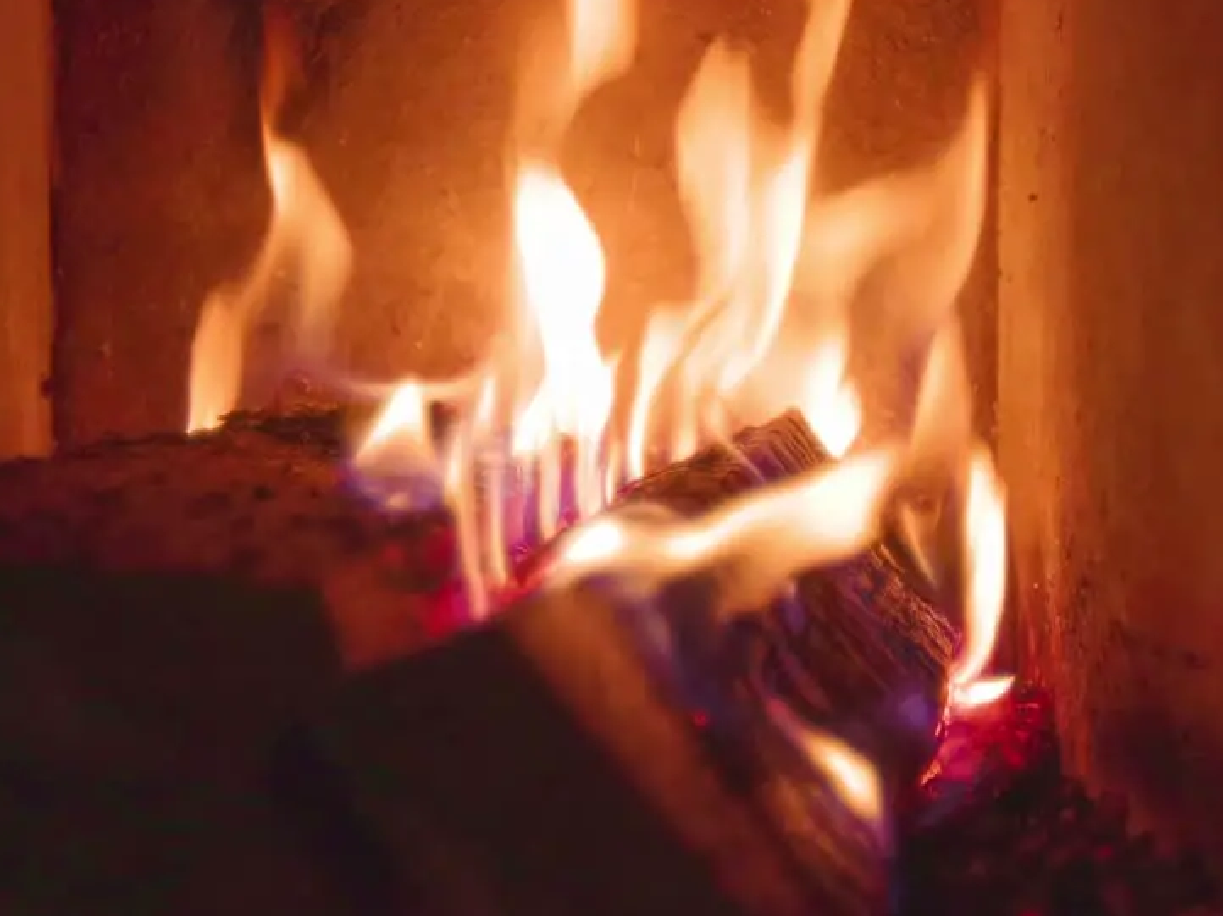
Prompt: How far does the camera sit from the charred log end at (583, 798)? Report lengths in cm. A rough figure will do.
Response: Somewhere near 44 centimetres.

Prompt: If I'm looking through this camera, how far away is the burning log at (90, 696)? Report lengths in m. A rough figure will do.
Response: Roughly 0.46 metres.

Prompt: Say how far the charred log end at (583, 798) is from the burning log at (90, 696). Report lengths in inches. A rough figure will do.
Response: I get 3 inches.

